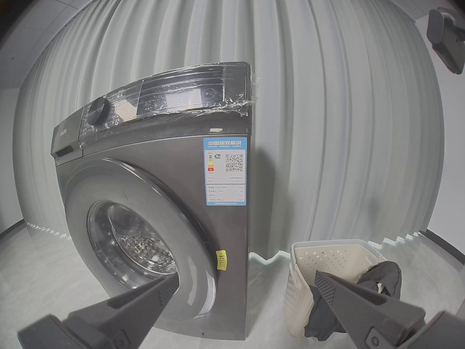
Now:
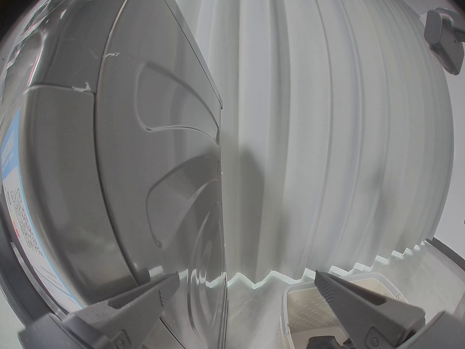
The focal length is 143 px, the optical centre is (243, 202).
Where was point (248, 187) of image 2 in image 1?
[262, 180]
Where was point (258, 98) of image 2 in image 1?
[271, 114]
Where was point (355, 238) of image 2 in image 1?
[347, 223]
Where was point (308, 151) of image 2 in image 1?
[307, 153]
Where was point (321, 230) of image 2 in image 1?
[319, 215]
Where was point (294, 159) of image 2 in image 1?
[297, 159]
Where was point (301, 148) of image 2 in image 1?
[302, 151]
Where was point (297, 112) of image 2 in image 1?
[299, 124]
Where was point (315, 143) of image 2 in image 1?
[312, 147]
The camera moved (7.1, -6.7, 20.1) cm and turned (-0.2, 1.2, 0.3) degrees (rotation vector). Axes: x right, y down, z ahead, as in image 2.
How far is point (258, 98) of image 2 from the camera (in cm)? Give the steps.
Match in image 1: (271, 114)
Lens distortion: too large to triangulate
Depth by eye ≈ 46.1 cm
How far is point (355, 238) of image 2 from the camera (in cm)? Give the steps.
Match in image 1: (347, 223)
Lens distortion: too large to triangulate
Depth by eye ≈ 68.8 cm
